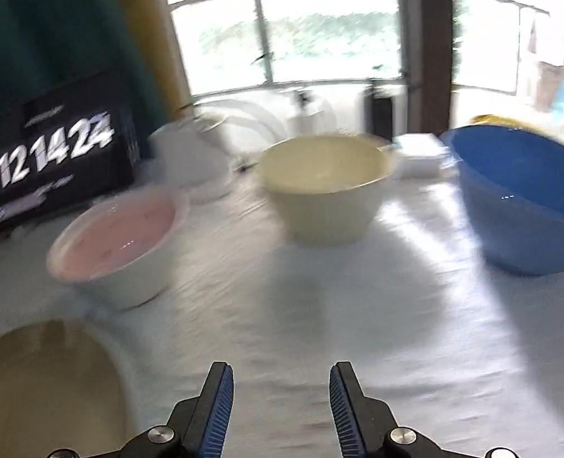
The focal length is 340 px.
Please estimate how far the big beige plate located at 25,429 lies from the point at 490,272.
Answer: About 14.7 inches apart.
Find which of the big beige plate located at 25,429 and the point at 84,126 lies farther from the camera.
Answer: The point at 84,126 is deeper.
Determine the additional camera distance of the point at 97,247 over the point at 313,349.
Answer: The point at 97,247 sits 3.1 inches further back.
Of the point at 90,180 and the point at 344,84, which lies nearer to the camera?
Answer: It looks like the point at 90,180 is nearer.
which is deeper the point at 490,272 or the point at 323,10
Answer: The point at 323,10, I'd say.
Distance of the point at 84,126 relative to the point at 323,10?
Answer: Just about 65.0 inches.
